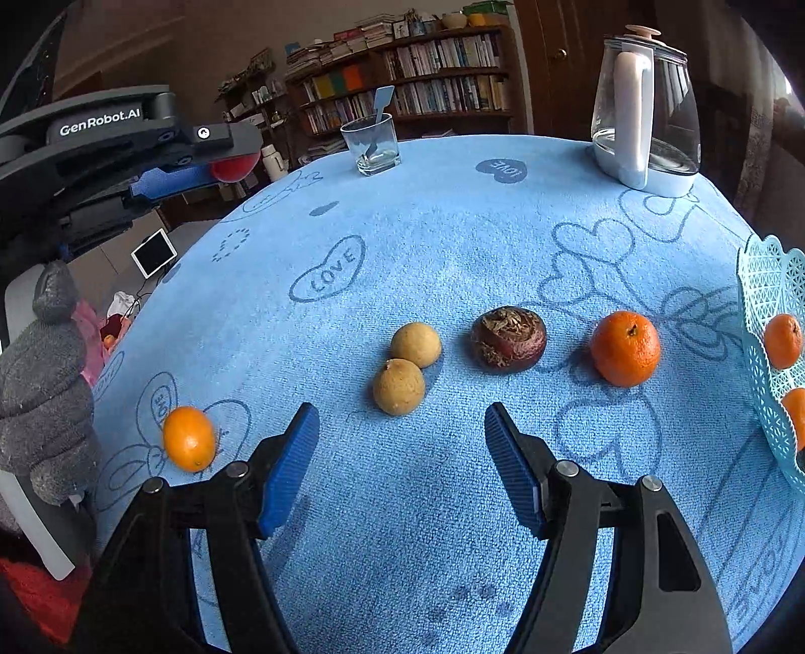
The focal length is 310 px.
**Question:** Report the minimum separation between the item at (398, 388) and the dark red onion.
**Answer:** about 1in

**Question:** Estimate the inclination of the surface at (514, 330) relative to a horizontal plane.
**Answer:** about 11°

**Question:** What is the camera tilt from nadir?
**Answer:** about 42°

